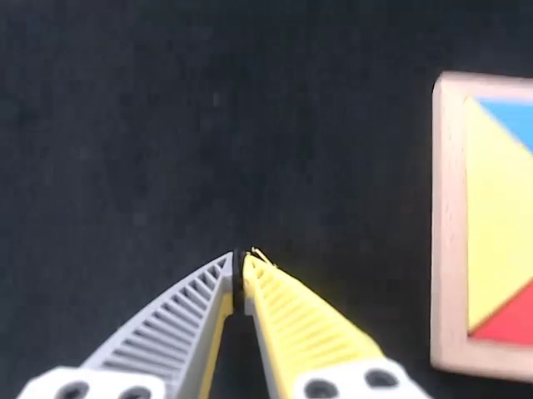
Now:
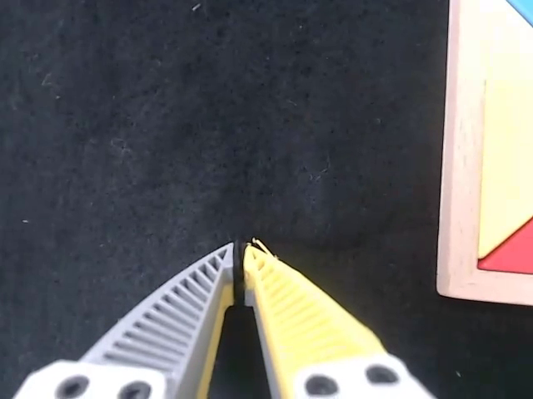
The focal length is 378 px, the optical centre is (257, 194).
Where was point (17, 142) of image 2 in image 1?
[46, 204]
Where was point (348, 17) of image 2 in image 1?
[347, 109]
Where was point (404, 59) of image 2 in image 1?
[395, 147]
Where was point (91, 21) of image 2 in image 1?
[124, 102]
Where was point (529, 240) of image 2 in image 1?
[513, 316]
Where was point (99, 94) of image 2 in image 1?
[125, 164]
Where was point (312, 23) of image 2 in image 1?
[316, 113]
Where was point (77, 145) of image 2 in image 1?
[100, 209]
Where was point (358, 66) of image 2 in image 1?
[355, 151]
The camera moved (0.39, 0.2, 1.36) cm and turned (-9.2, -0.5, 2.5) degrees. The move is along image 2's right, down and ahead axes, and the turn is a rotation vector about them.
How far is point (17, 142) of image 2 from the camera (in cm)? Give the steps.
In image 1: (46, 204)
Lens distortion: small
With the camera's turn undone = (46, 204) rotated by (9.2, 0.5, -2.5) degrees = (48, 152)
Parallax in x = 48 - 17 = 31 px
Pixels from centre = 48 - 257 = -209 px
Depth = (focal length · move right - pixels from centre · move ahead) / parallax = (378 · 0.39 - (-209) · 1.36) / 31 = (147.42 - (-284.24)) / 31 = 431.66 / 31 = 13.9 cm
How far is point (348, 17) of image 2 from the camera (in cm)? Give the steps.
In image 1: (347, 109)
Lens distortion: small
With the camera's turn undone = (347, 109) rotated by (9.2, 0.5, -2.5) degrees = (350, 38)
Parallax in y = 38 - 17 = 21 px
Pixels from centre = 38 - 194 = -156 px
Depth = (focal length · move down - pixels from centre · move ahead) / parallax = (378 · 0.2 - (-156) · 1.36) / 21 = (75.6 - (-212.16)) / 21 = 287.76 / 21 = 13.7 cm
